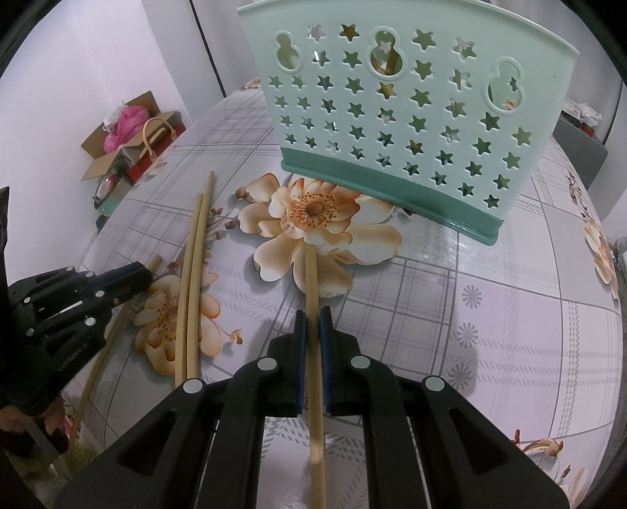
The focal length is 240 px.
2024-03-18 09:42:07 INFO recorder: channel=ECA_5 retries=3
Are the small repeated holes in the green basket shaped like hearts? No, like stars.
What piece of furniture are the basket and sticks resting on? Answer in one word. Table
Please tell me the depth of the point at (425, 367) as seen from the camera. I need it in cm. Number only. 10.9
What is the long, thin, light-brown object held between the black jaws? It is a thin wooden stick.
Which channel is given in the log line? The channel in the log line is ECA_5.
